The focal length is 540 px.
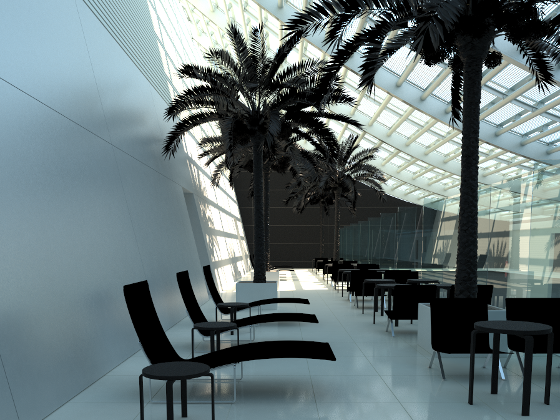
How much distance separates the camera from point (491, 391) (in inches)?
212

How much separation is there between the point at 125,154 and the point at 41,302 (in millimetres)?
5326

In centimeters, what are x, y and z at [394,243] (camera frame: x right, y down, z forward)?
(389, 115, 1869)

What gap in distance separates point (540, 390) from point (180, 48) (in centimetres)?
2185

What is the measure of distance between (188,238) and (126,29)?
5054 millimetres

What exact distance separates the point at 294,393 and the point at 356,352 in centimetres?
242

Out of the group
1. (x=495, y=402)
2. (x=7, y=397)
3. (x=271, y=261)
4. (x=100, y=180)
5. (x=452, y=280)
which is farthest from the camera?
(x=271, y=261)

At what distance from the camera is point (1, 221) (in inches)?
193

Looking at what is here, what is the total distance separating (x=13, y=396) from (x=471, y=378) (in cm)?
408

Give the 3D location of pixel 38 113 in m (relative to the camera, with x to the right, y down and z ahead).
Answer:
(-2.77, -1.08, 6.54)

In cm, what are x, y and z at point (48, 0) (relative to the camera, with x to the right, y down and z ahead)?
(-317, -281, 812)

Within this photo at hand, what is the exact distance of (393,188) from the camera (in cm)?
3722

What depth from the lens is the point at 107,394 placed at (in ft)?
17.7

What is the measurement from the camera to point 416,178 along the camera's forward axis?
3130cm

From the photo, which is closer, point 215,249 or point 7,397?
point 7,397

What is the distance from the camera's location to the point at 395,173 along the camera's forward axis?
31865 millimetres

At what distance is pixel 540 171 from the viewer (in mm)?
7418

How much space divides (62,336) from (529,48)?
8305 mm

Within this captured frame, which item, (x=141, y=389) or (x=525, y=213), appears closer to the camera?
(x=141, y=389)

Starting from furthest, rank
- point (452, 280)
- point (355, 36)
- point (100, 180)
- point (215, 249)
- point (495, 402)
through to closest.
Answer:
point (215, 249), point (452, 280), point (355, 36), point (100, 180), point (495, 402)

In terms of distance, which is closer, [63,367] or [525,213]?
[63,367]

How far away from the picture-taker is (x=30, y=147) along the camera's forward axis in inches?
238

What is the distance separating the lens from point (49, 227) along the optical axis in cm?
591
